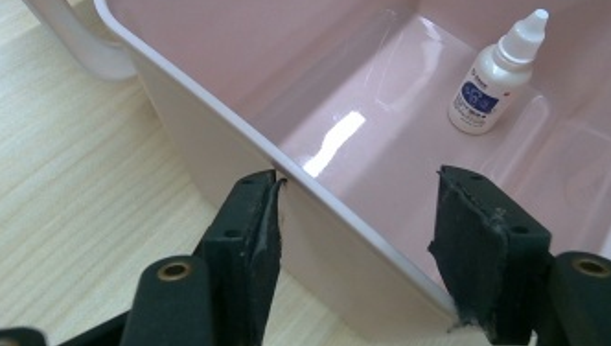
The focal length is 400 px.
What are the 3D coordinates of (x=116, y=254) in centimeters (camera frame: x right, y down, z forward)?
(-9.6, 4.2, 21.0)

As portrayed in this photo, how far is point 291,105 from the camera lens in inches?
9.96

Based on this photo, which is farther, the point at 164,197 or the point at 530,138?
the point at 530,138

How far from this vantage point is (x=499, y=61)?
20.1 cm

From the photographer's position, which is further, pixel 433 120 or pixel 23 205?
pixel 433 120

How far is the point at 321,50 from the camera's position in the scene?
0.862 ft

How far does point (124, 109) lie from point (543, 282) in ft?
0.799

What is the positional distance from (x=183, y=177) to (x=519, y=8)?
0.227 m

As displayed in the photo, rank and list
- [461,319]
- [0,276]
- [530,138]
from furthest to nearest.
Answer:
[530,138] > [0,276] > [461,319]

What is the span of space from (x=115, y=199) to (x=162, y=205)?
2.6 cm

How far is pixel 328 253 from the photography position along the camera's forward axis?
0.118 metres

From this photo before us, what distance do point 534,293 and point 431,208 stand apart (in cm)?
16.2

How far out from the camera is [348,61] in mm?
271

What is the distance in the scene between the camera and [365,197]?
0.228m

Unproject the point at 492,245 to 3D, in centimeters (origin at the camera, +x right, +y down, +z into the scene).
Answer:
(3.4, 1.3, 7.0)

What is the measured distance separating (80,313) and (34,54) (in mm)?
172

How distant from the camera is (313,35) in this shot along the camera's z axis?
248mm

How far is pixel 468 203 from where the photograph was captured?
0.080 m

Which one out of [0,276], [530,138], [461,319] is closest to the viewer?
[461,319]

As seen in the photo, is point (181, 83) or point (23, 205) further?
point (23, 205)

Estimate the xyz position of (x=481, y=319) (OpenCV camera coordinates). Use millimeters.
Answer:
(33, 28, 74)

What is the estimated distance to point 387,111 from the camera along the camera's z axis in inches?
10.05

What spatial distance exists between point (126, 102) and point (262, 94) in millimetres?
85
